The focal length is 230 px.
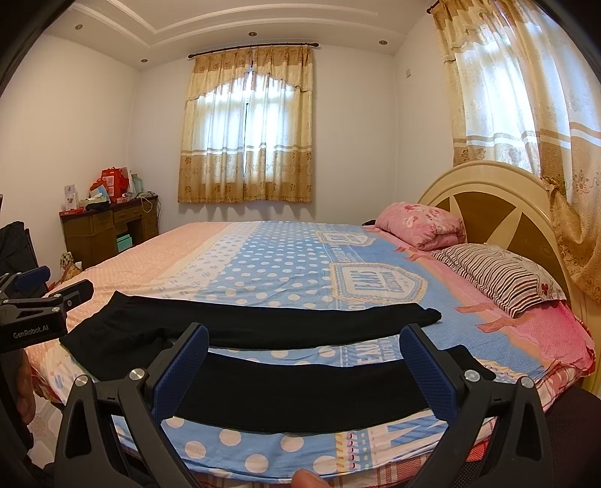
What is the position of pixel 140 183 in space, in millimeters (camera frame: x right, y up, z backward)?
(-2080, 975, -2296)

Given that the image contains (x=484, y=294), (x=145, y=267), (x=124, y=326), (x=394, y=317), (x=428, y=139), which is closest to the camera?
(x=124, y=326)

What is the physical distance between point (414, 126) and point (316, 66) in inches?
52.27

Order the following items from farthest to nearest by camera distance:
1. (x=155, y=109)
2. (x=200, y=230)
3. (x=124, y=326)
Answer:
(x=155, y=109)
(x=200, y=230)
(x=124, y=326)

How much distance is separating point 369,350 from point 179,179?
8.907ft

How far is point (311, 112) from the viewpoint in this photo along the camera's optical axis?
2.121 m

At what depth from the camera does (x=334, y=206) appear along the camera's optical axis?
249.6cm

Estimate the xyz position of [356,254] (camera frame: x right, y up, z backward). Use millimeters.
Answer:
(235, 21, -996)

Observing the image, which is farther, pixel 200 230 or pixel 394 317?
pixel 200 230

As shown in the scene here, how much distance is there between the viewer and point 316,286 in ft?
2.267

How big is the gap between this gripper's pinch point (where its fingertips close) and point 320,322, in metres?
0.392

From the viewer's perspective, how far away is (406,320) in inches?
19.82

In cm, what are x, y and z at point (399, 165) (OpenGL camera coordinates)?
(107.6, 104.1, -224.6)

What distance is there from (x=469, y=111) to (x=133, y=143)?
3.581 metres

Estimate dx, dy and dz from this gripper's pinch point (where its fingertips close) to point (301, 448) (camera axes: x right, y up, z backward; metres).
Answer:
(-0.004, -0.212, -0.097)

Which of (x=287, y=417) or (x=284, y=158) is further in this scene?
(x=284, y=158)

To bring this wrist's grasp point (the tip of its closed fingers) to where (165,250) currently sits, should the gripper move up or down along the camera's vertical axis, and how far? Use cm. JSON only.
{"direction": "up", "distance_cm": 7.7}

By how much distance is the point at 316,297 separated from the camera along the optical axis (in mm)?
623

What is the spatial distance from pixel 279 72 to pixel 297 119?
66.2 centimetres

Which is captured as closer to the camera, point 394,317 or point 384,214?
point 394,317

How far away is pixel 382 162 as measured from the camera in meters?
2.319

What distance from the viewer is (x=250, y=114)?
212.9 centimetres

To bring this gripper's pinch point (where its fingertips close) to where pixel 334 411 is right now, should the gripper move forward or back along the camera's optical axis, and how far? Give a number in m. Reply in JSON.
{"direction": "forward", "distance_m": 0.148}

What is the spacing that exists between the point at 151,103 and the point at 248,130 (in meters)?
1.545

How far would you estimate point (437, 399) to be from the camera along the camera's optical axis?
0.068 m

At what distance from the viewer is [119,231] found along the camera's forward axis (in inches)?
75.37

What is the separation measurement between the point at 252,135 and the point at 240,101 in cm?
47.3
